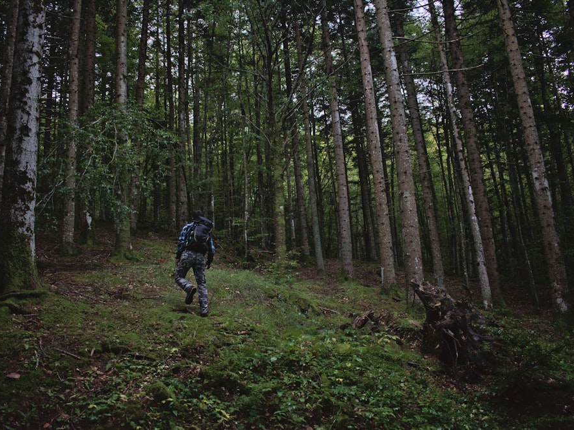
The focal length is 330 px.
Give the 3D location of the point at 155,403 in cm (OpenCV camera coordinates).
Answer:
(-162, 231, 394)

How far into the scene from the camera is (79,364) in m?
4.35

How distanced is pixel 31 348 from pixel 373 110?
11.4m

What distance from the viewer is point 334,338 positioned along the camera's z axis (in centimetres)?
710

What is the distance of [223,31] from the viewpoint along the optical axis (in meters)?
20.0

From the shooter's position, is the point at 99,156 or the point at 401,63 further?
the point at 401,63

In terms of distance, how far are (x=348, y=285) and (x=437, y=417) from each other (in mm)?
9761

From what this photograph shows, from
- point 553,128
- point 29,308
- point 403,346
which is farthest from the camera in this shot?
point 553,128

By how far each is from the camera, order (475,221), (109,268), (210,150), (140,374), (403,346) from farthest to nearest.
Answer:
1. (210,150)
2. (475,221)
3. (109,268)
4. (403,346)
5. (140,374)

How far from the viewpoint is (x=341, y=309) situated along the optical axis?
9.98 metres

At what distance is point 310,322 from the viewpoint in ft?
26.8

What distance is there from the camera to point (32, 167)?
19.1 feet

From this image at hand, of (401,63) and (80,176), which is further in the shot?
(401,63)

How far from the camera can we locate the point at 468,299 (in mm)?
8443

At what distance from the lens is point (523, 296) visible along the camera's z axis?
18719mm

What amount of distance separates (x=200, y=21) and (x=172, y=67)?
4371mm

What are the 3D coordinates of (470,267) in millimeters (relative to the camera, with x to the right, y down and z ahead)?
(14288, 4096, 26137)

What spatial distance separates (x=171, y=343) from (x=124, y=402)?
1.68 metres

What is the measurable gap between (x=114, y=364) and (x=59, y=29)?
22.5 metres

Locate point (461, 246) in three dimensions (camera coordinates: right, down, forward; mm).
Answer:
(12468, 2236, 23961)

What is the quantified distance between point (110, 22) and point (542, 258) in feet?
97.1

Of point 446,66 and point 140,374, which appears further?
point 446,66

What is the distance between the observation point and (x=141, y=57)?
621 inches
